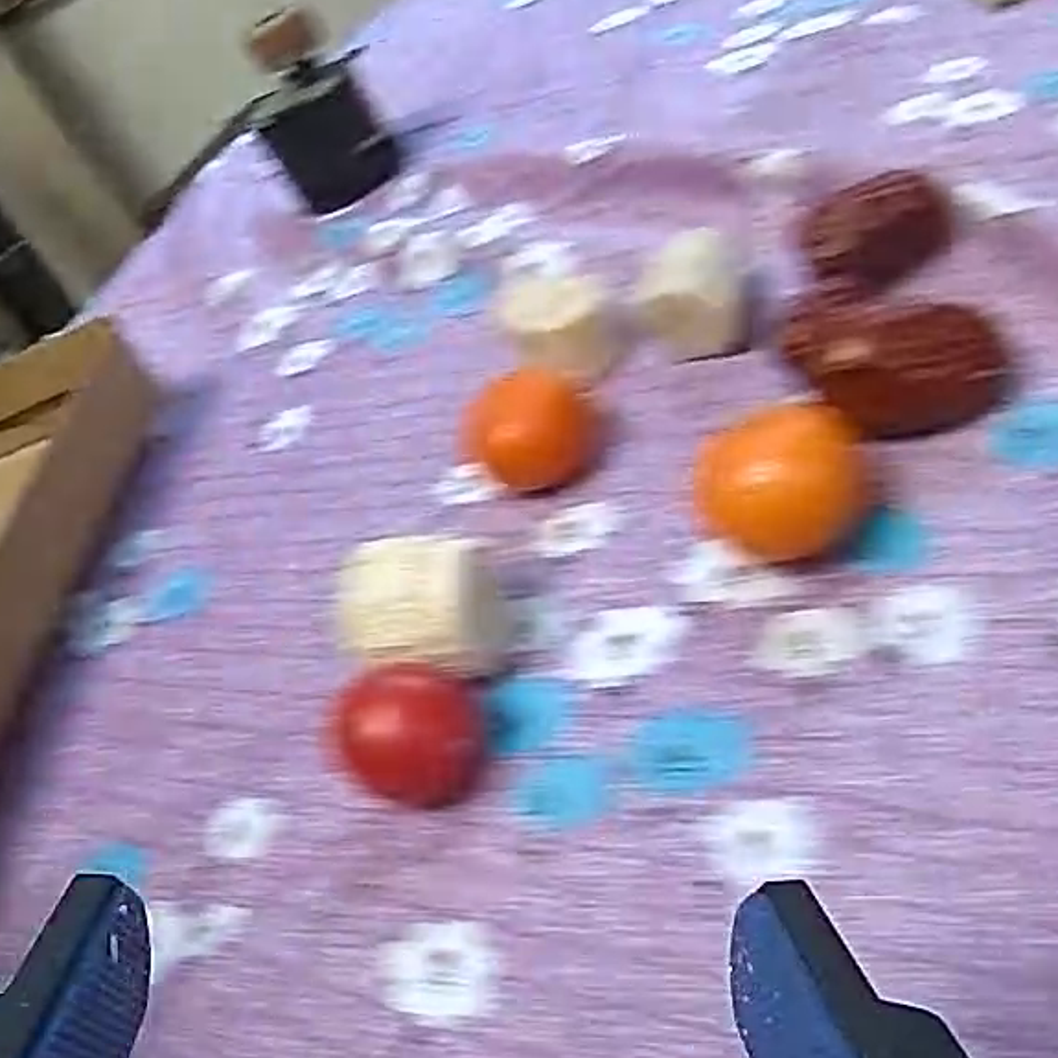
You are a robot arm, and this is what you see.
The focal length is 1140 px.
> Does the red tomato located at x=403, y=727 measure wider than 0.08m across? Yes or no?
no
> What's the minimum gripper opening that fits around the tangerine located at x=527, y=427 (metres)? Answer in a sentence.
I'd put it at 0.033m.
> Tell me the distance from the camera to the red tomato located at x=403, y=727. In metres, please. Tell me briefly.
Roughly 0.228m.
> Where along the depth axis is the tangerine located at x=527, y=427, counting from the camera (metres)? Answer in a sentence.
It's roughly 0.280m from the lens.
> What's the camera's distance to the orange located at x=782, y=486 (metres)? Tell me briefly.
Roughly 0.218m from the viewpoint.
> What's the 3D distance the red tomato located at x=403, y=727 to the tangerine located at x=527, y=427 (metres)? Answer in a sentence.
The distance is about 0.091m.
